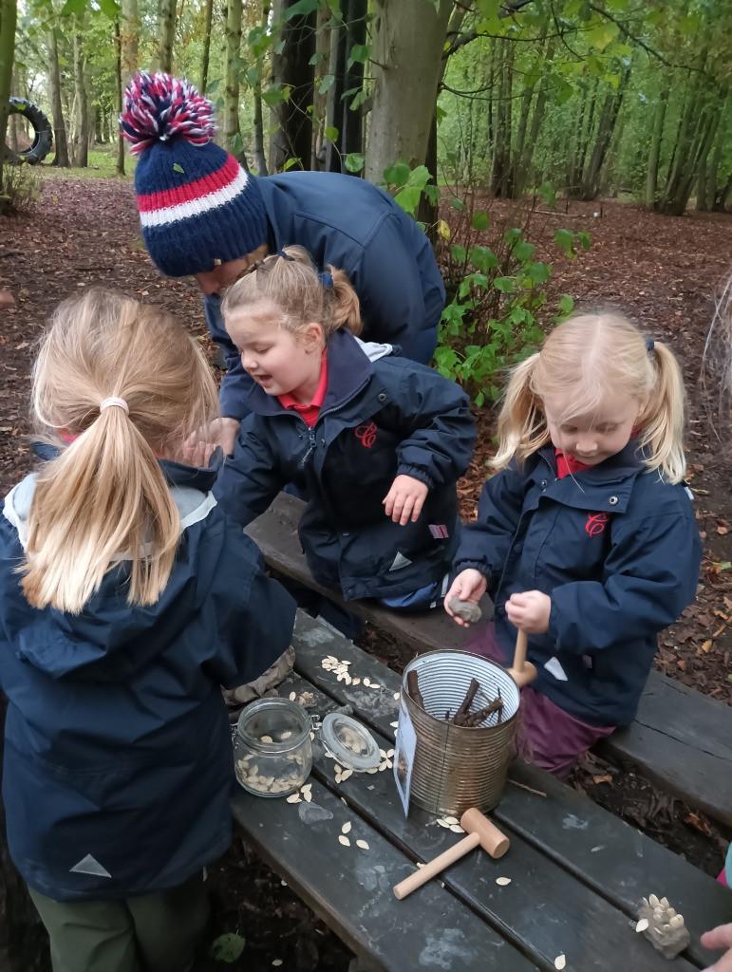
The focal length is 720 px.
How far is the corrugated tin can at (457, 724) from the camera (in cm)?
156.5
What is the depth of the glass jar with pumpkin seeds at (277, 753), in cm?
172.9
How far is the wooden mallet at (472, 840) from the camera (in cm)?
150.0
